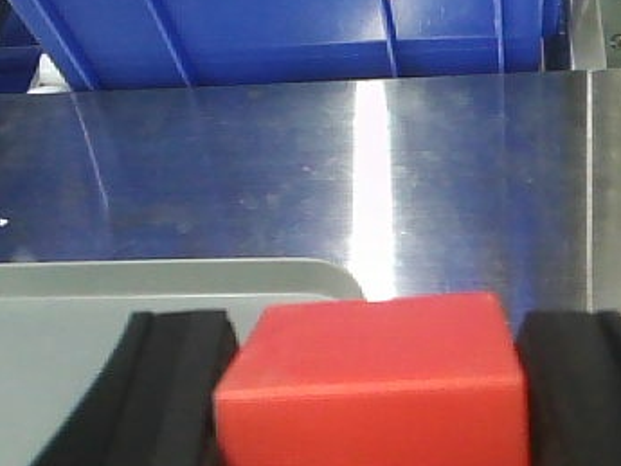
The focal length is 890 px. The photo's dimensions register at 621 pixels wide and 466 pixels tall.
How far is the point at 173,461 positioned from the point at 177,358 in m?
0.02

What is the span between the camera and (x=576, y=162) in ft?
1.54

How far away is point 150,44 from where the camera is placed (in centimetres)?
56.1

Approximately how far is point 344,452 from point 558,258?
35.3 cm

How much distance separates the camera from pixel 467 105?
513 mm

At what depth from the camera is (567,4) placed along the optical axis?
0.56 meters

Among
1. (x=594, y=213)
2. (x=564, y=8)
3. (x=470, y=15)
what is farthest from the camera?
(x=564, y=8)

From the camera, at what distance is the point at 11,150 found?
0.56 m

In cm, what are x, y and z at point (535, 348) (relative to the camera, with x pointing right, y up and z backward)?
(2.7, -1.4, -10.8)

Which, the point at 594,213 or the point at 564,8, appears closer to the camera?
the point at 594,213

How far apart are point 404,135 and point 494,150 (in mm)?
53

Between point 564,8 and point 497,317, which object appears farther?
point 564,8

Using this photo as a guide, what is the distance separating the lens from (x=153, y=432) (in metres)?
0.10

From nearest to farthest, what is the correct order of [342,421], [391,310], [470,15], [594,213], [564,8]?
[342,421] < [391,310] < [594,213] < [470,15] < [564,8]

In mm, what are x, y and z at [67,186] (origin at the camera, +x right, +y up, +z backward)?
(-139, 28, -529)

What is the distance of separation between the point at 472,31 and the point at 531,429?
1.470 feet

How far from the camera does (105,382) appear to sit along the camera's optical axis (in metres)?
0.11

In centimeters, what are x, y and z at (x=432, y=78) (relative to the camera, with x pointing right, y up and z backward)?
(7.5, 9.3, -53.4)

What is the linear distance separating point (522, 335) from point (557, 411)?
19mm

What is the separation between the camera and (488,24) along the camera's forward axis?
0.51 metres

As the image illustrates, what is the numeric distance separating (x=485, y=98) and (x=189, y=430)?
44.5 cm

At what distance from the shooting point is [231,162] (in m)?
0.52

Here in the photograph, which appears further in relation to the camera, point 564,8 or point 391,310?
point 564,8
